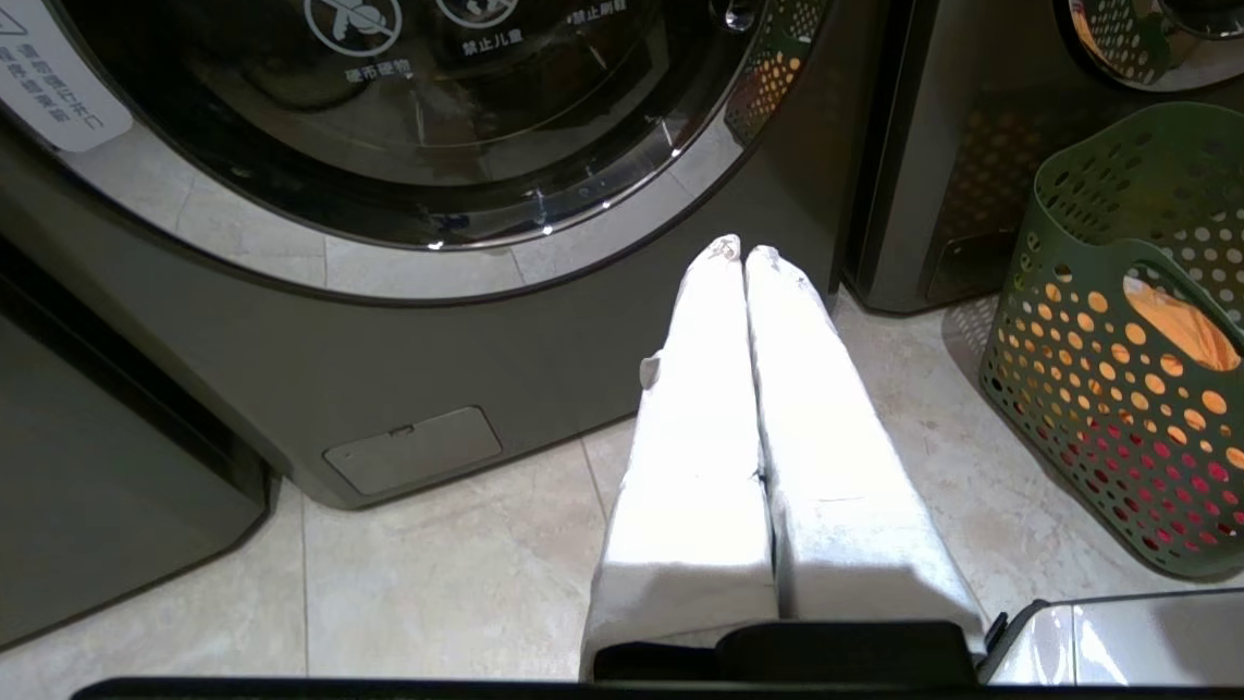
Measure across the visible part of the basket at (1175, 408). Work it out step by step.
Real span ≈ 46.0 cm
Opposite edges: (1175, 102), (1175, 576)
Apparent span = 576 − 102 = 474 px
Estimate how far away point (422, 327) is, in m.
0.587
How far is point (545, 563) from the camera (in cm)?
74.1
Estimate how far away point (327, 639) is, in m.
0.711
